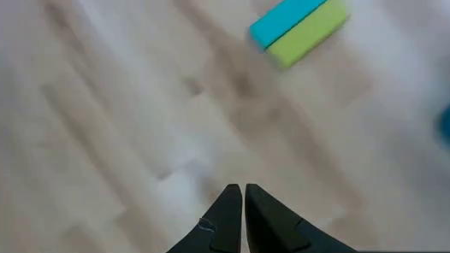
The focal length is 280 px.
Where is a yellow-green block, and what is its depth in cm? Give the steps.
Location: (323, 20)
Edge pixels: (301, 21), (318, 43)
Size in the image = √((318 − 301)² + (43 − 21)²) = 28 px
Actual size ≈ 2.5 cm
Distance = focal length × actual size / size in the image = 280 × 2.5 / 28 = 25.0 cm
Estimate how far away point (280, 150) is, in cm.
26.4
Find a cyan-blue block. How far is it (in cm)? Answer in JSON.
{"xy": [289, 12], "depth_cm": 25.3}
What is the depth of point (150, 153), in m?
0.27
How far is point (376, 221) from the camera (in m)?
0.26
